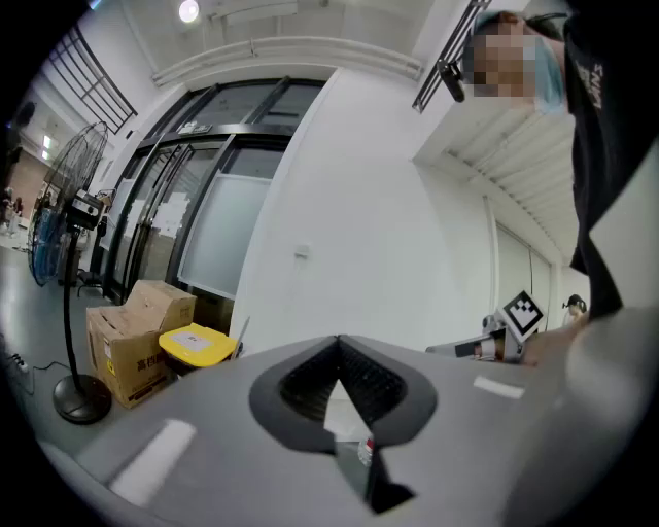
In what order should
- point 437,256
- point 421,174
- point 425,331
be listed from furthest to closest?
1. point 421,174
2. point 437,256
3. point 425,331

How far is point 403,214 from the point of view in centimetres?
117.2

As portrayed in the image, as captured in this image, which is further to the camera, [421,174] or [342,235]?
[421,174]

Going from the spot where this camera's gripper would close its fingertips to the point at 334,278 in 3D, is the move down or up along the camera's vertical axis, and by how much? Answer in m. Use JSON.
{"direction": "down", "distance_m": 0.052}

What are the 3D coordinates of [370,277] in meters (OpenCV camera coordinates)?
(0.268, 0.102, 1.063)

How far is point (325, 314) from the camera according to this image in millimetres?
993

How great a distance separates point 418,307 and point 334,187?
1126 millimetres

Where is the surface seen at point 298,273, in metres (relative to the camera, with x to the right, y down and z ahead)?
(-0.223, 0.070, 1.013)

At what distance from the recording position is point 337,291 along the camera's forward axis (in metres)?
1.024

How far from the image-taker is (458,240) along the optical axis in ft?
3.990

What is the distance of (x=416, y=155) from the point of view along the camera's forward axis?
1.233m

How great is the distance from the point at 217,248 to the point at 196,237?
322mm

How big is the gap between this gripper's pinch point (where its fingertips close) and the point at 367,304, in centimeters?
98.0

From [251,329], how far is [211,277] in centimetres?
77.2

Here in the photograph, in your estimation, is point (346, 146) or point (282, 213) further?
point (346, 146)

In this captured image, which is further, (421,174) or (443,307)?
(421,174)

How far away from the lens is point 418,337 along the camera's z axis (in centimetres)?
103.8

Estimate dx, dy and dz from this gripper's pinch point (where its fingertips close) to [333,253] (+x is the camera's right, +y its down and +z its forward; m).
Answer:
(0.002, -0.116, 0.949)

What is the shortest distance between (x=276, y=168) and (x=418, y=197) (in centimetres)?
152.2

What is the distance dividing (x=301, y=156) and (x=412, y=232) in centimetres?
111.4

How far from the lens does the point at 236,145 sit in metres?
1.500

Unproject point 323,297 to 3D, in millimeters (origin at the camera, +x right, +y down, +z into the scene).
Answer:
(-52, 233, 1008)

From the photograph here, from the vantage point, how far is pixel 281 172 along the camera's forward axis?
1094 mm

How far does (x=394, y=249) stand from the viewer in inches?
43.95

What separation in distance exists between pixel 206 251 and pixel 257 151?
1.335 metres

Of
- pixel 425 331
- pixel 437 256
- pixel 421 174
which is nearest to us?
pixel 425 331

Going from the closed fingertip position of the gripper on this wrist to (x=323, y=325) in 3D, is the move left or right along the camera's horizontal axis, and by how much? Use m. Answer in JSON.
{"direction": "left", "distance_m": 0.060}
